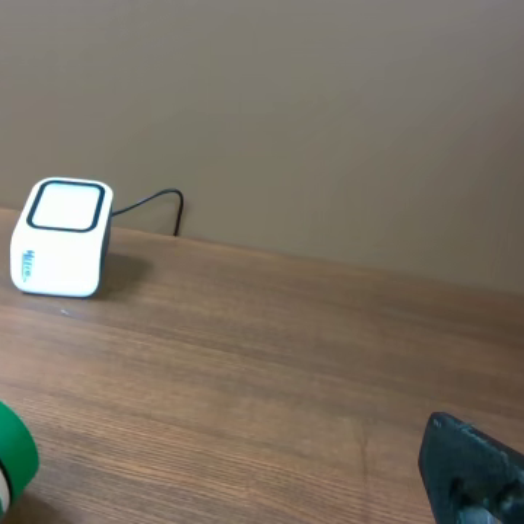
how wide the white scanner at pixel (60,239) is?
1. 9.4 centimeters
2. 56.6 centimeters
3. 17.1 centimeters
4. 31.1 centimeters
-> 1
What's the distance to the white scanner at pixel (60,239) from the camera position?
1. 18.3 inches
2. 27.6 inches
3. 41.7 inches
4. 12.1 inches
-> 1
